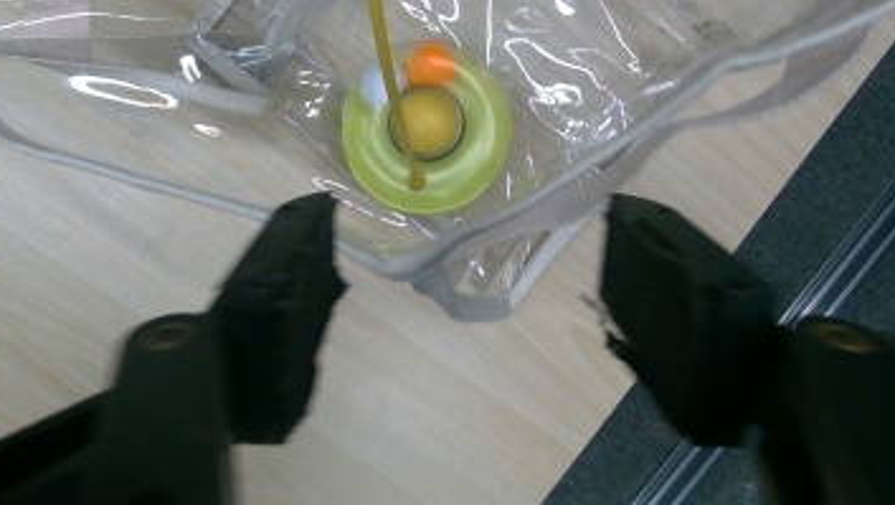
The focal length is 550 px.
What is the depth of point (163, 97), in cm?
31.0
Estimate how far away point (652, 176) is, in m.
0.346
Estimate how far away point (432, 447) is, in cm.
34.8
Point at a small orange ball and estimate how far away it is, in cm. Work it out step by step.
Pixel: (432, 67)
Edges: (406, 64), (455, 64)
Span in the image = 455 - 406 = 49 px
True span: about 2.4 cm
Depth = focal length * true span / span in the image = 550 * 2.4 / 49 = 26.9 cm
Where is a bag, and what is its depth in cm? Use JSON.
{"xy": [145, 41], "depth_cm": 30.5}
